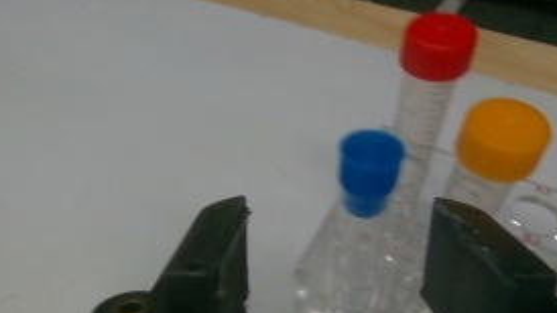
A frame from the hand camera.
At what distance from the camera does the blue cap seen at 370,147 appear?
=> Its depth is about 11.3 centimetres.
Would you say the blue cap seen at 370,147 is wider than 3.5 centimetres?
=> no
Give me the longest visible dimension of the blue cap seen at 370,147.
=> I'd put the blue cap seen at 370,147 at 2.3 centimetres.
